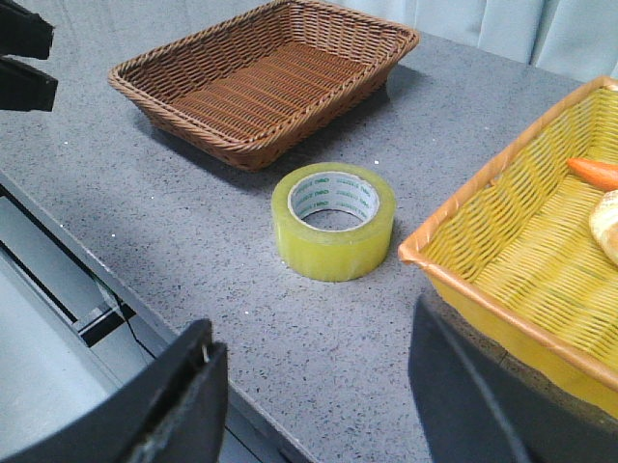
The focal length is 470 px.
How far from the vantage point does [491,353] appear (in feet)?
1.202

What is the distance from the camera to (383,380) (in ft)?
1.150

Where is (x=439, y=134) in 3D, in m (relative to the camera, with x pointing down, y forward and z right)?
(-0.104, 0.579, 0.162)

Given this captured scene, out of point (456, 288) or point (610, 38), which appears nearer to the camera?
point (456, 288)

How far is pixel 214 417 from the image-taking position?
0.104 meters

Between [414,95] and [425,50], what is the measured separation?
0.143 m

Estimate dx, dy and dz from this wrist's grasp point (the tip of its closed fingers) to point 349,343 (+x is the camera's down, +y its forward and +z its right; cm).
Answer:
(6.5, 25.7, 3.1)

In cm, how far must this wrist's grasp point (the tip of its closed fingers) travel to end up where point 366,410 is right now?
24.3

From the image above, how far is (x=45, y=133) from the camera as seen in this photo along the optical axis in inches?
23.01

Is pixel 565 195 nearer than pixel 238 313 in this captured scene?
No

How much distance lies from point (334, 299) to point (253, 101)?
315 mm

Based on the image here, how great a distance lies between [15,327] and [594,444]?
5.194ft

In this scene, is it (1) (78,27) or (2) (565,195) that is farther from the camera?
(1) (78,27)

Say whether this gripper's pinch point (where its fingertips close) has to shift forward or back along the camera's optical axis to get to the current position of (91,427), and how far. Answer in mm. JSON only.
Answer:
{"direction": "back", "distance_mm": 46}

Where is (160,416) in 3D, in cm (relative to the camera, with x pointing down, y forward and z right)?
(3.0, 7.4, -2.3)

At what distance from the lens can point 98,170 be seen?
53.2cm

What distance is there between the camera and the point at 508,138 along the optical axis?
57.2 centimetres

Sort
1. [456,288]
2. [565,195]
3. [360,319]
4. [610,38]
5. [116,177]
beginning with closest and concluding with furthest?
1. [456,288]
2. [360,319]
3. [565,195]
4. [116,177]
5. [610,38]

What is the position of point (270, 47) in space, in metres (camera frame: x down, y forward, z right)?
(-0.258, 0.713, -0.053)

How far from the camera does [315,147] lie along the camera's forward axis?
0.560m

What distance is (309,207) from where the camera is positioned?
18.68 inches

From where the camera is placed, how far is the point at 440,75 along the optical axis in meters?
0.684

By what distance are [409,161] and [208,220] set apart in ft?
0.774

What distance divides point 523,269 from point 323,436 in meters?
0.218

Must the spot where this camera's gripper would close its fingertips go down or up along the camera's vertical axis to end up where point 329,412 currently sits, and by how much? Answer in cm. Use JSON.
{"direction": "down", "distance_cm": 10.2}

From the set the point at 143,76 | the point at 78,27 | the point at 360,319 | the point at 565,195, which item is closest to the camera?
the point at 360,319

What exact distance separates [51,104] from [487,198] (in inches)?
13.16
